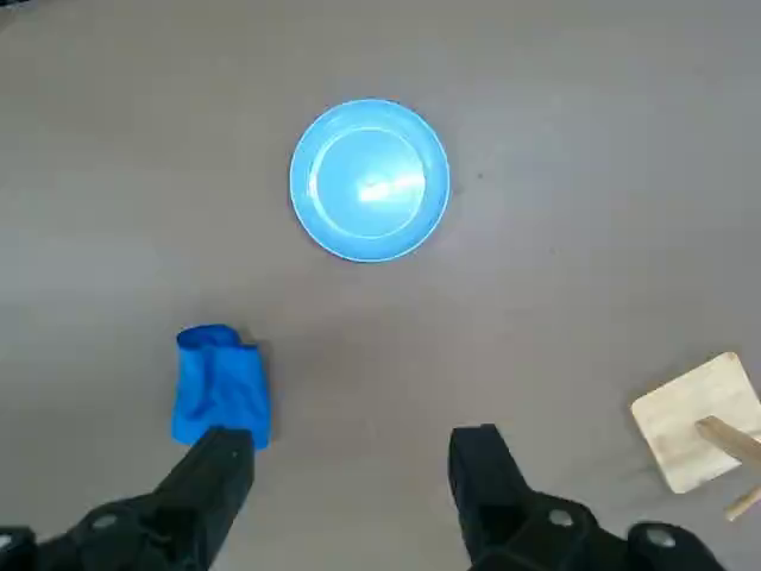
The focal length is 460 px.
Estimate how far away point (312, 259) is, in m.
0.604
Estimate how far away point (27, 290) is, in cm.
60.4
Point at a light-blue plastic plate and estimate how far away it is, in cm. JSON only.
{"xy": [369, 165], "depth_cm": 58.2}
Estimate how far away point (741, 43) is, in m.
0.573
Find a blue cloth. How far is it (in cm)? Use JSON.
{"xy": [222, 381], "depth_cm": 59.5}
